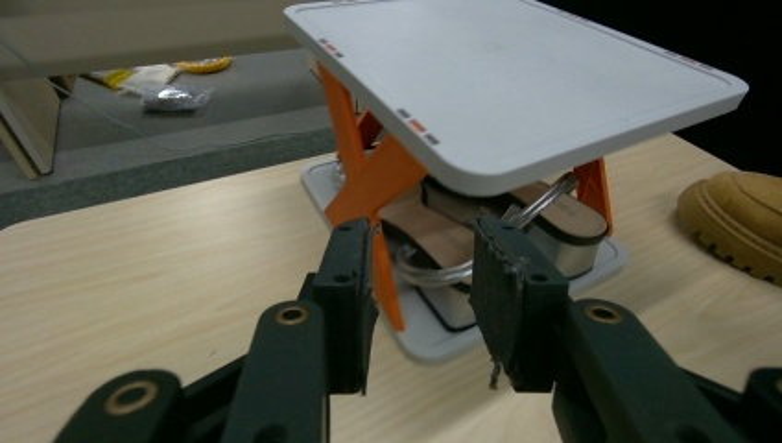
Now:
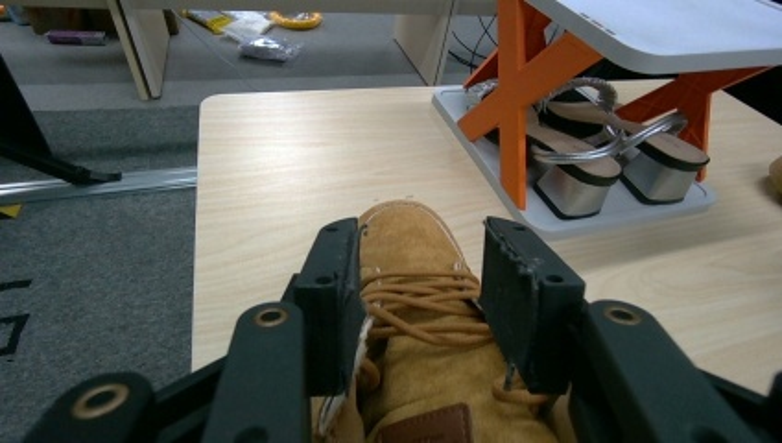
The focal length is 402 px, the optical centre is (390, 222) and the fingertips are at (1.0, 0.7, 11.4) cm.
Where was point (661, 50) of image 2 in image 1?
[495, 166]
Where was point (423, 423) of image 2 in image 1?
out of view
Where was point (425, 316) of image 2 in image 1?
out of view
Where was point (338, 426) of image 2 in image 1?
out of view
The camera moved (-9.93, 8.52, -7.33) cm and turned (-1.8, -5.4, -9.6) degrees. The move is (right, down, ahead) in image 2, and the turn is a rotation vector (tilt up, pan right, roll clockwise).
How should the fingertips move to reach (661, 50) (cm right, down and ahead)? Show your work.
Same point in image 1: (495, 166)
Lens distortion: small
Without the rotation = (495, 166) rotated by (1.8, 5.4, 9.6) degrees = (546, 173)
Parallax in y = 173 − 50 = 123 px
Pixels from centre = 173 − 222 = -49 px
Depth = (focal length × move down − pixels from centre × move ahead) ÷ parallax = (402 × 8.52 − (-49) × (-7.33)) ÷ 123 = (3425.04 − 359.17) ÷ 123 = 3065.87 ÷ 123 = 24.9 cm
Right of the camera ≈ 17.0 cm
Down from the camera ≈ -10.8 cm
Offset = (right, down, depth) − fingertips = (17.0, -10.8, 24.9) − (1.0, 0.7, 11.4) = (16.0, -11.5, 13.5) cm
If I closed now, would that point be between the fingertips? no
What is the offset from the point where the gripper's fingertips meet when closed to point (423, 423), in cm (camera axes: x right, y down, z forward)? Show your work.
Same point in image 1: out of view, so can't triangulate
Depth ≈ 14.9 cm
Right of the camera = (x − centre x) × depth ÷ focal length = (423 − 390) × 14.9 ÷ 402 = 1.2 cm
Down from the camera = (y − centre y) × depth ÷ focal length = (423 − 222) × 14.9 ÷ 402 = 7.5 cm
Offset = (right, down, depth) − fingertips = (1.2, 7.5, 14.9) − (1.0, 0.7, 11.4) = (0.2, 6.8, 3.5) cm
If I closed now, would that point be between the fingertips? no
